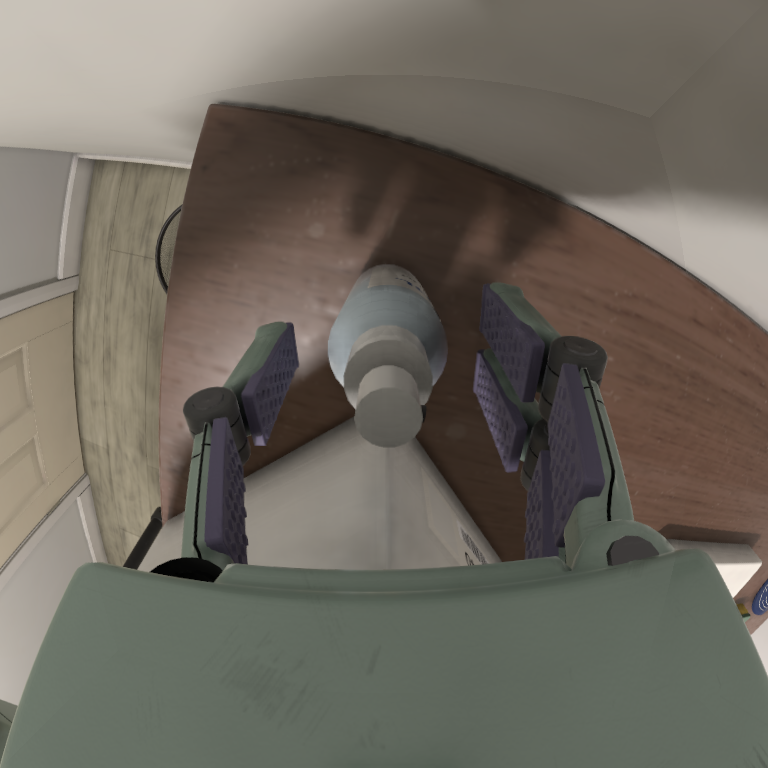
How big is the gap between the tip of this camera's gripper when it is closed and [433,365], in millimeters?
16

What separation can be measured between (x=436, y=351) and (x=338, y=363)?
3.2cm

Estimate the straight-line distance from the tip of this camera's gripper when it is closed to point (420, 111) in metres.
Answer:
0.103

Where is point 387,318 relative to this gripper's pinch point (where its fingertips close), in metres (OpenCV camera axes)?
(0.000, -0.012, -0.014)

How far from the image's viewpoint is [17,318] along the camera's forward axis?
0.771m

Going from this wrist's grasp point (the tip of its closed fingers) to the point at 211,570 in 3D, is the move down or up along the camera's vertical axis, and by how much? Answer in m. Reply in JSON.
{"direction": "down", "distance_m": 0.037}

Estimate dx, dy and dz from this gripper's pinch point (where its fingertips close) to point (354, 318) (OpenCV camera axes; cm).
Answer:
(-1.0, -1.3, -1.0)

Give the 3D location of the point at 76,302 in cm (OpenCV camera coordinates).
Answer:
(-104.5, -27.7, 103.4)

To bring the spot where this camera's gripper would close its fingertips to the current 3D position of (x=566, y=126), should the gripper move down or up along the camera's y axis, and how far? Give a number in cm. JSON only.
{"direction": "up", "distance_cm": 7.2}

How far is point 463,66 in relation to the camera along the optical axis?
3.16 inches

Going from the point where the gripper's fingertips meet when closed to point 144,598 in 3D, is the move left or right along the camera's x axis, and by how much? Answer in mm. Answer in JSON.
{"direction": "left", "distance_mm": 28}

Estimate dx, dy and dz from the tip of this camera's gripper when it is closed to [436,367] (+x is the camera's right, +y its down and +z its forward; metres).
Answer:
(0.016, 0.002, -0.003)

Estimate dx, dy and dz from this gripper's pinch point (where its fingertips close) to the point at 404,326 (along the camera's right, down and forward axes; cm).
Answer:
(0.5, -1.0, -1.4)

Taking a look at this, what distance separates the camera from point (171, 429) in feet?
0.817

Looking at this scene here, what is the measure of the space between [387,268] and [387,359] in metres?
0.093

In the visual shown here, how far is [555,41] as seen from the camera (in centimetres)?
5.3

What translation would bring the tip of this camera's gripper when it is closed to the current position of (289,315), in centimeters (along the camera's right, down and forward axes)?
(-5.5, -3.2, 8.8)

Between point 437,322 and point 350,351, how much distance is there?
30 millimetres

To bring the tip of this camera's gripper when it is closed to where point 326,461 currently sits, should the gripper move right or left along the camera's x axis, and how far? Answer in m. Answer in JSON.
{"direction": "left", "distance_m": 0.033}

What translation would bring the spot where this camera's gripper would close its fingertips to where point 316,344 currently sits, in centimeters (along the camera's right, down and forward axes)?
(-4.0, -1.5, 9.5)
